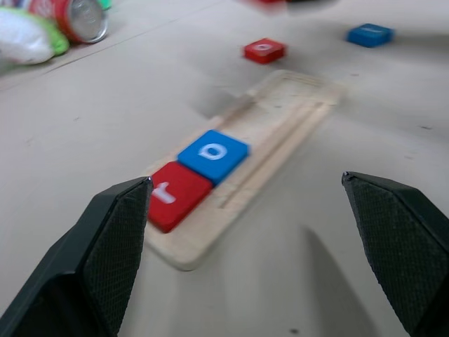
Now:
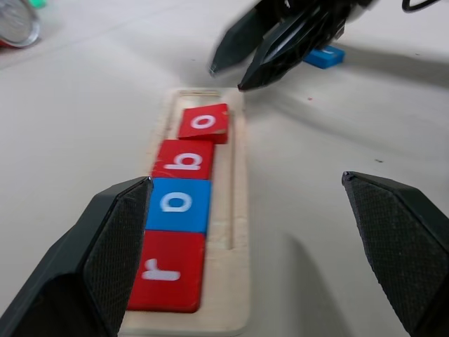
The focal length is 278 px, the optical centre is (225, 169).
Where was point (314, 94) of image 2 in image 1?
[359, 71]
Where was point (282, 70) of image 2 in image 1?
moved
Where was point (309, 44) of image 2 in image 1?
moved
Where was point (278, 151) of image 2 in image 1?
[322, 119]
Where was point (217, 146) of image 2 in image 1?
moved
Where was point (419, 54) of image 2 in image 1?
out of view
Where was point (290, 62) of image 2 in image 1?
moved
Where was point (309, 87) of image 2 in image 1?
[354, 65]
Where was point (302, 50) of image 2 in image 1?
moved
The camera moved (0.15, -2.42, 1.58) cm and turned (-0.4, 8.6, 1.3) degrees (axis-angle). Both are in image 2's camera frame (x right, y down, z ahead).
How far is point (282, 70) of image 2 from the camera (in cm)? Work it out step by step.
In image 1: it moved, so can't triangulate
Depth by eye ≈ 19.0 cm
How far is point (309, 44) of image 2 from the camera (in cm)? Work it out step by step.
In image 1: it moved, so can't triangulate
Depth by eye ≈ 18.2 cm
